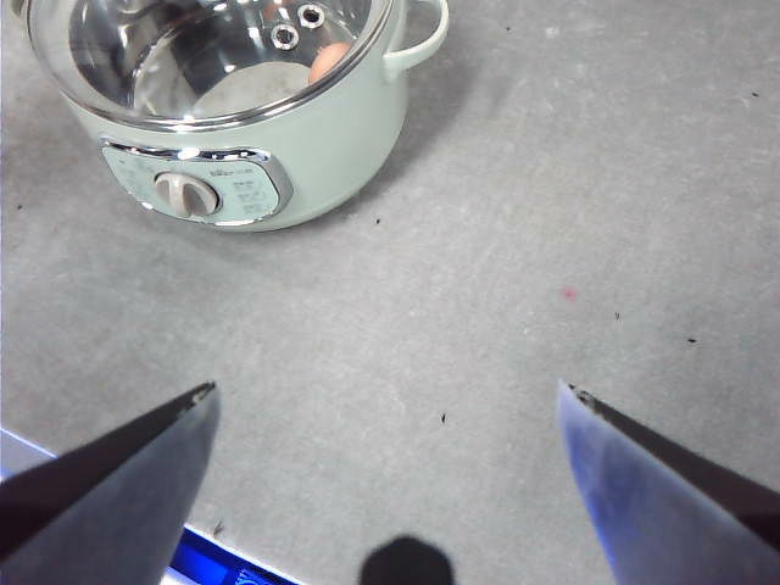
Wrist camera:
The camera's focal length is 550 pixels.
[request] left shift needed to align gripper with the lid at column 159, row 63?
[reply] yep
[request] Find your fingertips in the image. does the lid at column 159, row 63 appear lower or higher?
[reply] Higher.
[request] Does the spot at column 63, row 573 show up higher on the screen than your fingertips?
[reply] Nope.
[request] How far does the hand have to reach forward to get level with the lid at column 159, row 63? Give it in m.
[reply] About 0.365m.
